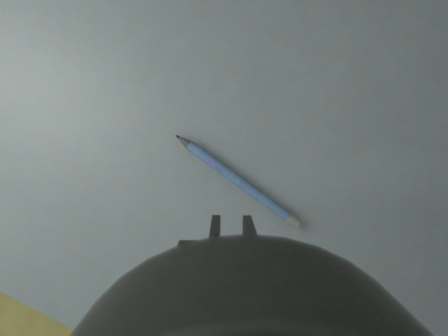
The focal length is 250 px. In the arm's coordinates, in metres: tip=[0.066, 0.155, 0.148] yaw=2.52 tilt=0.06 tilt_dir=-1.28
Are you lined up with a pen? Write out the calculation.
Pen: pixel (241, 183)
Going straight down, the gripper lands at: (233, 201)
Error right in the picture ~ 0.007 m
Error up in the picture ~ 0.020 m
Picture right, in the arm's axes = (cos(yaw), sin(yaw)) = (cos(2.52), sin(2.52)) = (-0.813, 0.582)
Picture up, in the arm's axes = (-sin(yaw), cos(yaw)) = (-0.582, -0.813)
Move = error right * picture right + error up * picture up = 0.007 * (-0.813, 0.582) + 0.020 * (-0.582, -0.813) = (-0.017, -0.012) m
Target = tip + move = (0.066, 0.155) + (-0.017, -0.012) = (0.049, 0.143) m
Length of the move = sqrt((-0.017)**2 + (-0.012)**2) = 0.021 m
Lined up (within 0.02 m)? 0.021 >= 0.02, so no
